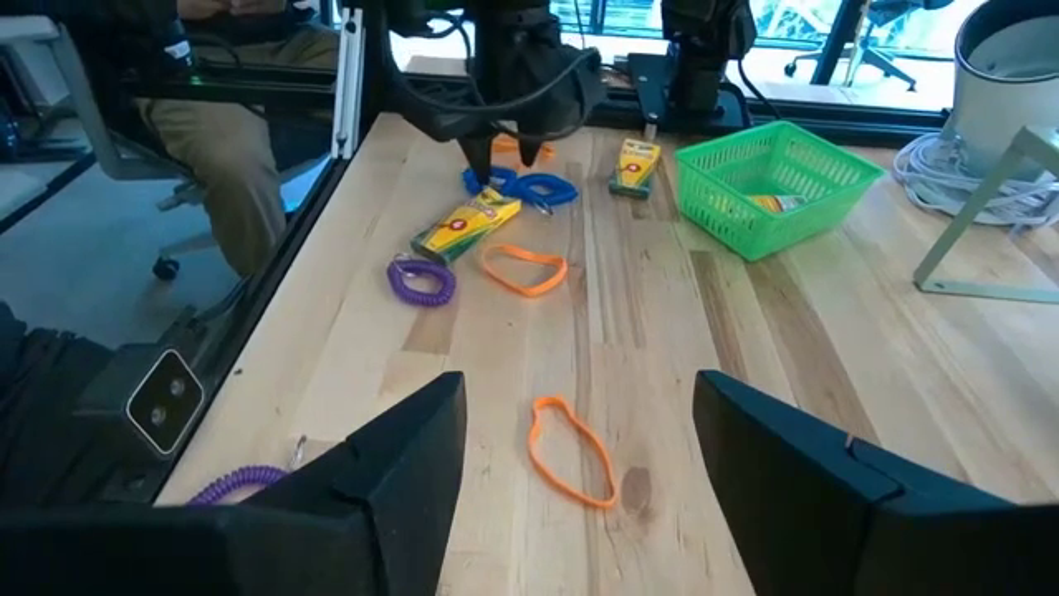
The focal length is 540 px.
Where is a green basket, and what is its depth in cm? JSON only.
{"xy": [770, 159], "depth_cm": 53.0}
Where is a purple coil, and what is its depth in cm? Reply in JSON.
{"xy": [255, 474], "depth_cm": 28.1}
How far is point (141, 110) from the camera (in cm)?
104.5
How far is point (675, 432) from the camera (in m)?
0.319
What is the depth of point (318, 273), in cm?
40.3
